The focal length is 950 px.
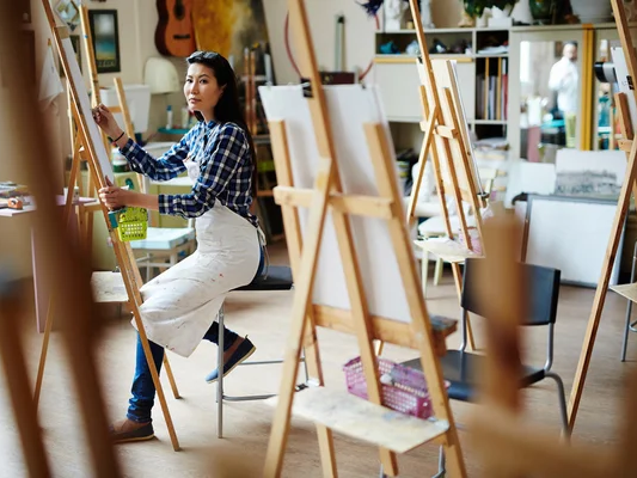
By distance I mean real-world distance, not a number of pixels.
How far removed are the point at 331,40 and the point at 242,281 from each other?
3.92 m

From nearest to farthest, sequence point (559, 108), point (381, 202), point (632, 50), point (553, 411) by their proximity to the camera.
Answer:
point (381, 202) < point (632, 50) < point (553, 411) < point (559, 108)

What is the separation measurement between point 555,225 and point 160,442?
3.04m

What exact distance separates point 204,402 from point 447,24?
3.75 meters

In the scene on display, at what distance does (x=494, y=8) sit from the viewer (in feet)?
20.0

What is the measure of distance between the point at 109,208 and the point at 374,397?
4.36 feet

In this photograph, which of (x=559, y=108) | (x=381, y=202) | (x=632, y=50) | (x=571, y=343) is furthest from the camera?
(x=559, y=108)

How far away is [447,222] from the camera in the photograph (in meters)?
4.06

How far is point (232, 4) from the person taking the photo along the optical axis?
677 centimetres

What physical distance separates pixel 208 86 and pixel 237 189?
15.1 inches

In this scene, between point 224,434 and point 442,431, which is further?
point 224,434

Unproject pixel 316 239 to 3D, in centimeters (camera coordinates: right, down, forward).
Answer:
(-1, 0, 212)

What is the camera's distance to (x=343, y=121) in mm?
2135

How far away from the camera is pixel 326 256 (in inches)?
92.4

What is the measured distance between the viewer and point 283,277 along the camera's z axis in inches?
141

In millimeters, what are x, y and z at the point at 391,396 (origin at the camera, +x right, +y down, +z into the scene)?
(176, 380, 2305)

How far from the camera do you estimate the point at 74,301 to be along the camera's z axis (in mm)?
704

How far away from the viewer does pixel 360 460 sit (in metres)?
3.26

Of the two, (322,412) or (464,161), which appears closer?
(322,412)

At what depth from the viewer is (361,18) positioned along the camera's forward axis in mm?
6851

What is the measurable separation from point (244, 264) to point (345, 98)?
143 centimetres

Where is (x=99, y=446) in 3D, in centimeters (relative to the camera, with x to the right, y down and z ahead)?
(-17, 16, 76)

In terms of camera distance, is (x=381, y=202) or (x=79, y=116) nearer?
(x=381, y=202)
